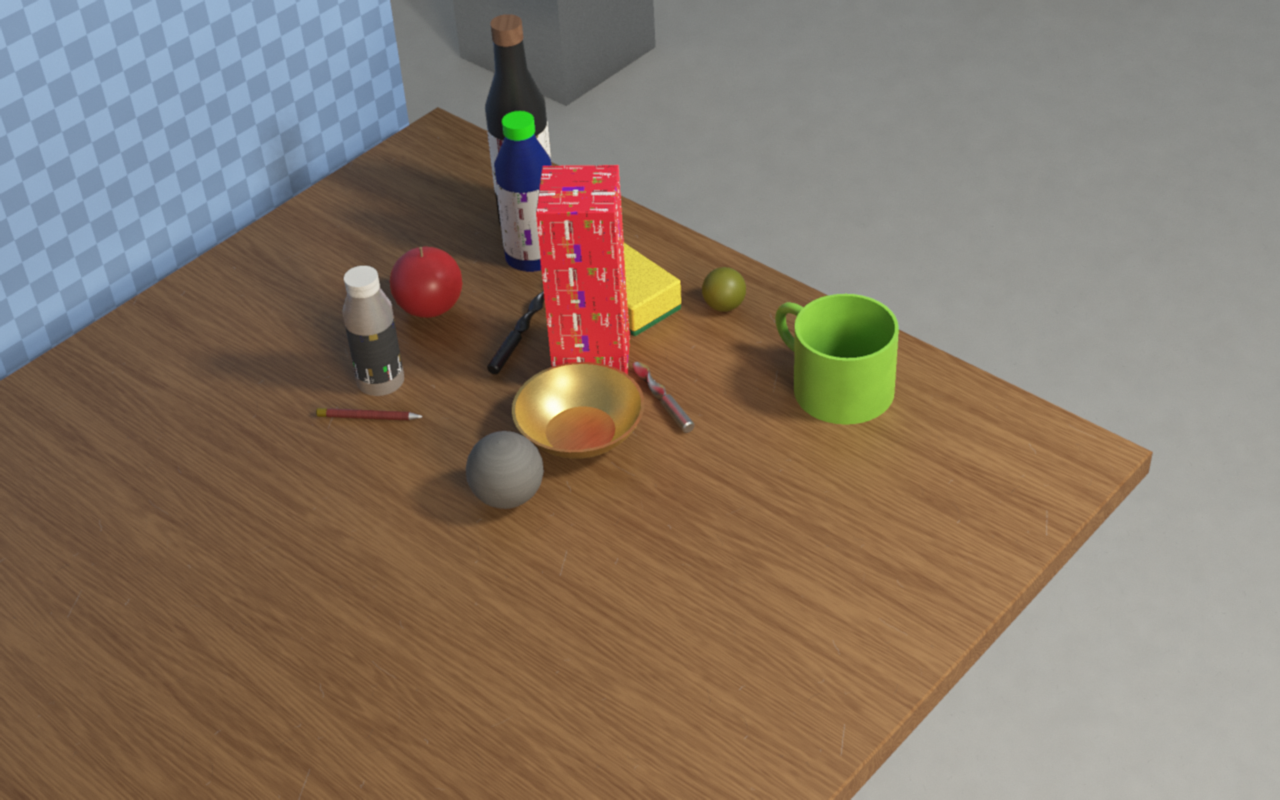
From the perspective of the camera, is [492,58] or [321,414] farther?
[492,58]

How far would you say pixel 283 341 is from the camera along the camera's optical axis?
5.799 ft

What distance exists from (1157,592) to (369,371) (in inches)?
57.28

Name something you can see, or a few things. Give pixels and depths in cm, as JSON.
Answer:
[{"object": "bowl", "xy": [578, 409], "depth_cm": 167.1}]

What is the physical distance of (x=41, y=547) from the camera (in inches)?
62.16

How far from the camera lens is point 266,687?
1454mm

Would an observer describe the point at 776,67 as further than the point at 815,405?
Yes

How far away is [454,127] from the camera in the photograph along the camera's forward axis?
2.025 m

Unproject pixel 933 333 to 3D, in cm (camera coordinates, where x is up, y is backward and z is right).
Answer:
(11.4, -313.4, 50.3)

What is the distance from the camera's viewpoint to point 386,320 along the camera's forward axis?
1.654 m

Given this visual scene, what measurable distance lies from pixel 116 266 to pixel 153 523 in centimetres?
40.0

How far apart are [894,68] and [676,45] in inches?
18.18

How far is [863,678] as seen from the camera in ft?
4.702

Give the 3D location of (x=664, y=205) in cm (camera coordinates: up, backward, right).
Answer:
(36.6, -343.8, 4.6)

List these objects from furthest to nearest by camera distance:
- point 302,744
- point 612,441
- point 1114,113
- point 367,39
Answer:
1. point 1114,113
2. point 367,39
3. point 612,441
4. point 302,744

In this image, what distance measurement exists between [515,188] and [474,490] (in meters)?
0.346

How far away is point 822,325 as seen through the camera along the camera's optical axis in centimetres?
167.8

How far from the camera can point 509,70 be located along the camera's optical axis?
175.9cm
